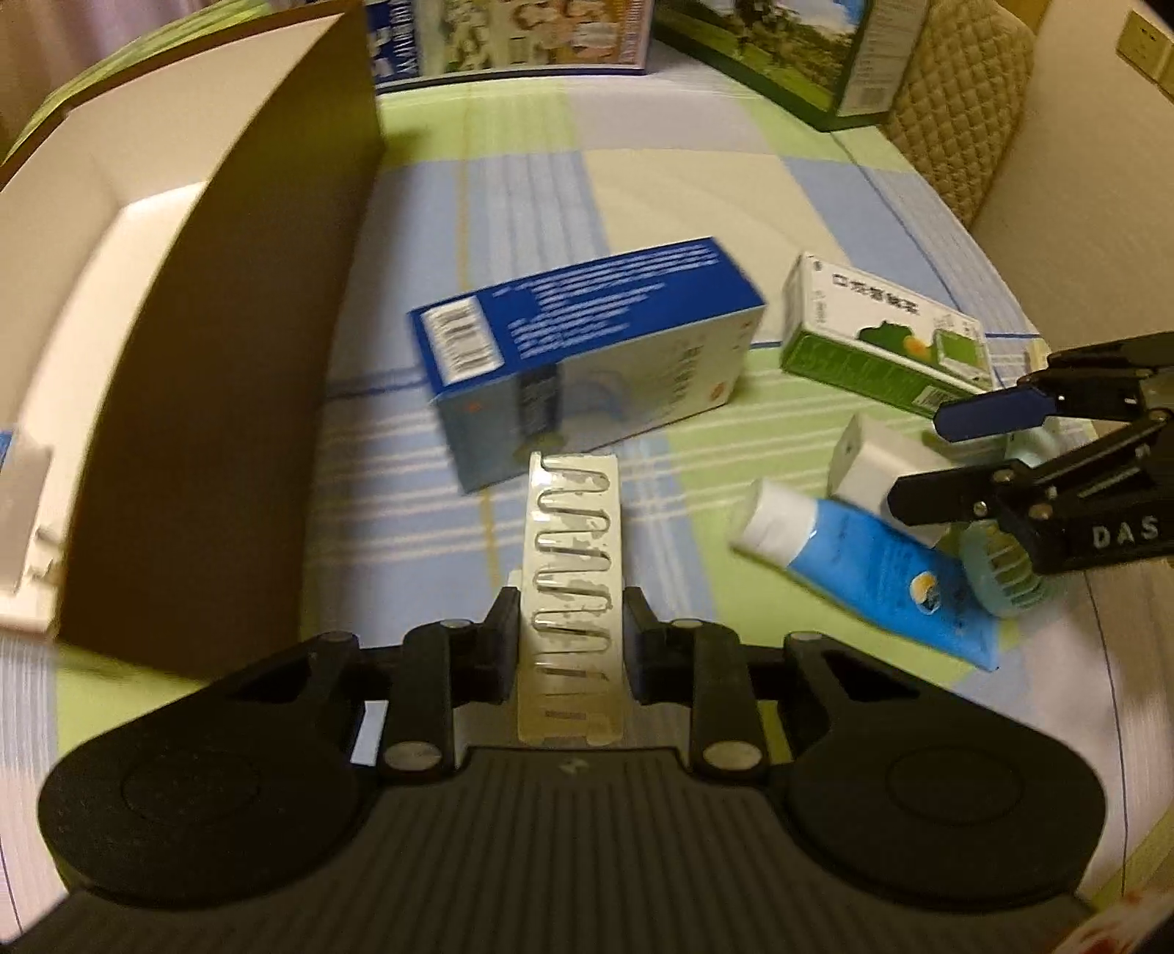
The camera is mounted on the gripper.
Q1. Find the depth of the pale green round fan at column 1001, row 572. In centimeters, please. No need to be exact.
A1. ~17 cm.

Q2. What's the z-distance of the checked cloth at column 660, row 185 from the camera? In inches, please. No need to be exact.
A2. ~12 in.

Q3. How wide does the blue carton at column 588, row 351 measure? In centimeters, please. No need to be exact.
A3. ~6 cm.

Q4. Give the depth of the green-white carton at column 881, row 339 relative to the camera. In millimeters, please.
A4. ~219 mm.

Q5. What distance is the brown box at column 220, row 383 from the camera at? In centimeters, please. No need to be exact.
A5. ~13 cm.

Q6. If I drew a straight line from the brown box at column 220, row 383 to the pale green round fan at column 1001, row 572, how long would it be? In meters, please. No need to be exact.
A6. ~0.29 m.

